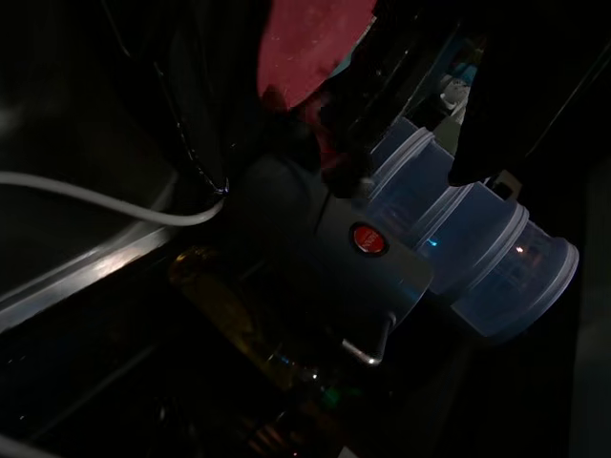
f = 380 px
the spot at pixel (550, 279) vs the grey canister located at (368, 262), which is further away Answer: spot at pixel (550, 279)
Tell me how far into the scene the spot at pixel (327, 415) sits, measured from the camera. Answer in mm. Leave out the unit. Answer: 522
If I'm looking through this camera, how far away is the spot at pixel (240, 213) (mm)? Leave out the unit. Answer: 456
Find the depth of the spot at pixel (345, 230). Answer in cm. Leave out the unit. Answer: 44.1
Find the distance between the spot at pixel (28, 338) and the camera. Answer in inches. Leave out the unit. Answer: 14.0
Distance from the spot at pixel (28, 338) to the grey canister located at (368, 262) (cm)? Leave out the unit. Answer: 34.9
